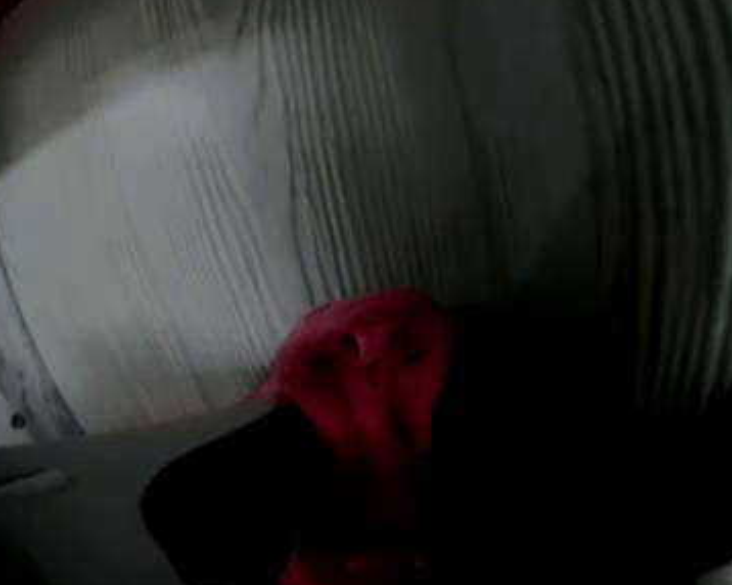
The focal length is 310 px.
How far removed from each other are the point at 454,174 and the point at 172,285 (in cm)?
11.4

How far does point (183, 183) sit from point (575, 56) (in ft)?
0.493

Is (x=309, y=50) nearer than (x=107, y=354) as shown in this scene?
Yes

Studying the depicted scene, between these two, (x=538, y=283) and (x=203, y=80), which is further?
(x=538, y=283)

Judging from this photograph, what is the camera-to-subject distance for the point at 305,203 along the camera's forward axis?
99mm

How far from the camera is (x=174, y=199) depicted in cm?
9.9

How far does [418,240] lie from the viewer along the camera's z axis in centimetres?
10.4

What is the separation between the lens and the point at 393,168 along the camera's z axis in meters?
0.095

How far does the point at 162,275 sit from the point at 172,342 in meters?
0.031

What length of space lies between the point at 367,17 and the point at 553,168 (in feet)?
0.271

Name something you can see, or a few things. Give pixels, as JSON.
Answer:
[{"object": "red cloth", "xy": [360, 385]}]

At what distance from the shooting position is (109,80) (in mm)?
80

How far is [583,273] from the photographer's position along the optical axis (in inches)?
4.50

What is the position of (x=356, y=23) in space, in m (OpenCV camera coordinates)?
(-0.003, -0.085, 0.075)

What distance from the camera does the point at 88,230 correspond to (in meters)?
0.103

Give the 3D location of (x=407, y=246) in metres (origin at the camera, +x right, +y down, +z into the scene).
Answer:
(0.014, -0.016, 0.105)

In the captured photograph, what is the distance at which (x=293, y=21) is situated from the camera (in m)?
0.075
